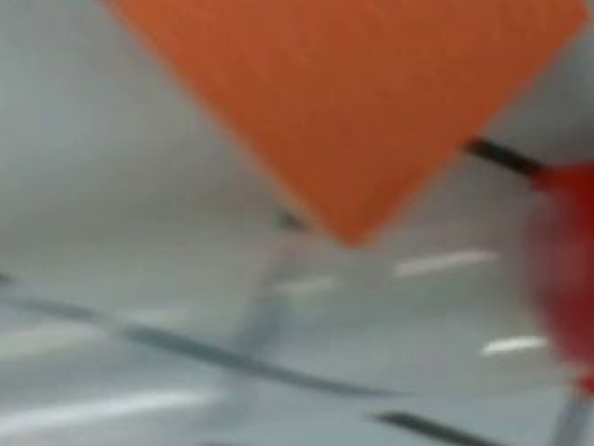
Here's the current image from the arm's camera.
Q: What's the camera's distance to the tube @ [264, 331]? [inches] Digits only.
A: 6.2
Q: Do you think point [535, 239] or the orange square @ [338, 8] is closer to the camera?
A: orange square @ [338, 8]
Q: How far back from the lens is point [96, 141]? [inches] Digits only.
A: 5.8
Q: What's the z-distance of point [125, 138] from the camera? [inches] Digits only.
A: 5.8
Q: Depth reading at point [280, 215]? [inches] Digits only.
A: 6.1
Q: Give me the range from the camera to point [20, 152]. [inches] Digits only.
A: 5.8
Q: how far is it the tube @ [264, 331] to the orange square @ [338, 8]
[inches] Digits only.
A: 1.9
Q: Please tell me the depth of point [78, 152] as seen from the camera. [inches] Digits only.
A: 5.8
